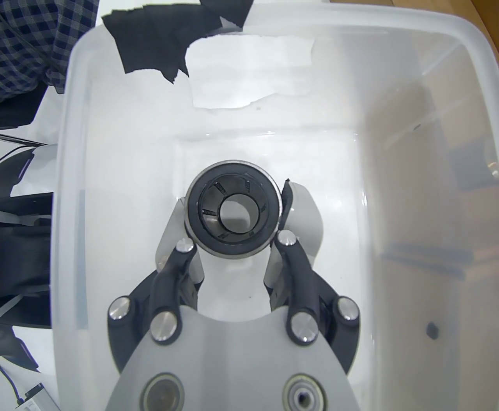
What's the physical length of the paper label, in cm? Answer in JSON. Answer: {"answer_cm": 7.0}
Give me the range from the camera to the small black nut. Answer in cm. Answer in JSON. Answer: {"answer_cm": 10.2}
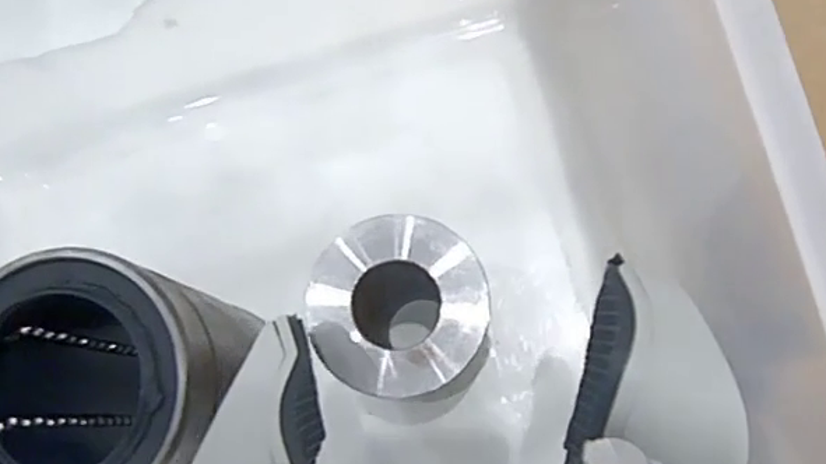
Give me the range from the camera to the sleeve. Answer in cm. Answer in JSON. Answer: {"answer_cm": 13.4}
